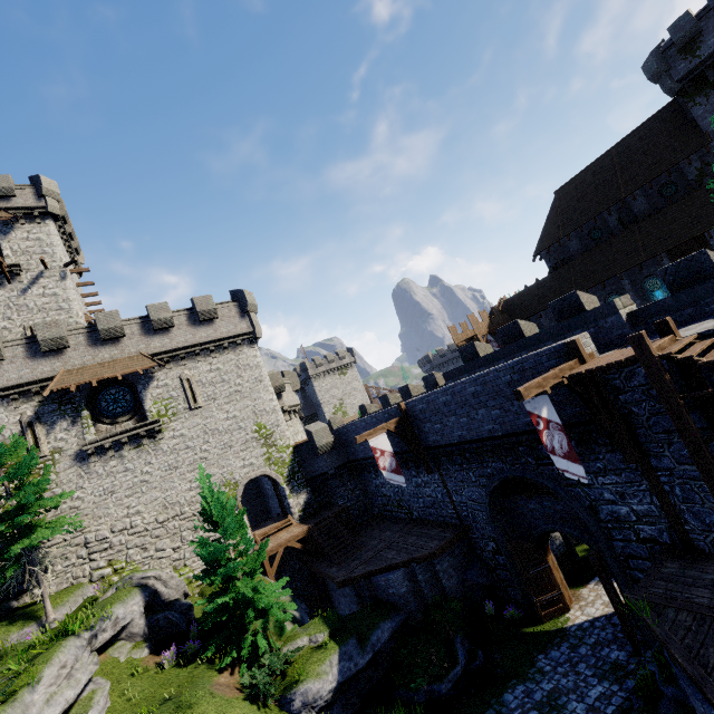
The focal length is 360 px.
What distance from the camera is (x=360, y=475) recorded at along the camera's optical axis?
27094mm

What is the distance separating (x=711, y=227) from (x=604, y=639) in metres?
28.3

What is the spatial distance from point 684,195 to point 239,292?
36.5 metres

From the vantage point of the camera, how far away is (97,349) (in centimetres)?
2275

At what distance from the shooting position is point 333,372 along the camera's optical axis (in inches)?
2611

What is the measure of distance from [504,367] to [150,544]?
21.7 meters

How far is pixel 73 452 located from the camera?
20922 millimetres

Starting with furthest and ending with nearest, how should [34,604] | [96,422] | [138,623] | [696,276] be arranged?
[96,422] > [34,604] > [138,623] > [696,276]

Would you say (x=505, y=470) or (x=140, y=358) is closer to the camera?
(x=505, y=470)

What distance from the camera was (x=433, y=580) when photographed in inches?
687

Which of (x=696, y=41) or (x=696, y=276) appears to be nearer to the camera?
(x=696, y=276)

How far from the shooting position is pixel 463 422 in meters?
16.1

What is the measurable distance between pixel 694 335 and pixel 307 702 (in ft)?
55.4

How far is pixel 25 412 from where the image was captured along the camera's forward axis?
20.5 metres

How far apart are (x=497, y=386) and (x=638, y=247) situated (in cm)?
2614

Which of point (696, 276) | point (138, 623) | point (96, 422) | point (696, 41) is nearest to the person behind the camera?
point (696, 276)

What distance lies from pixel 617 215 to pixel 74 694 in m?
45.9

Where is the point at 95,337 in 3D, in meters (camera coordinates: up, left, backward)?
(1.25, 16.79, -22.91)

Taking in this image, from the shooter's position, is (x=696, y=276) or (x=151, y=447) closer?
(x=696, y=276)

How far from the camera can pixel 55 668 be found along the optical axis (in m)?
12.0

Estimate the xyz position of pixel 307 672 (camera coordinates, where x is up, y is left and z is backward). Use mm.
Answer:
(-11670, 1838, -13219)

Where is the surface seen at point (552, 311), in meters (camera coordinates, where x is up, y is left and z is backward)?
(2.00, -8.67, -15.80)

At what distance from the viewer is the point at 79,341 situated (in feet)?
73.7
